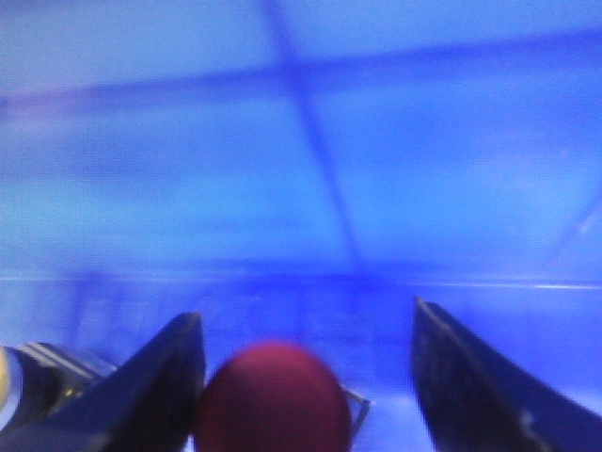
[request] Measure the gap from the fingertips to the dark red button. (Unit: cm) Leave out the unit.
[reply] 2.0
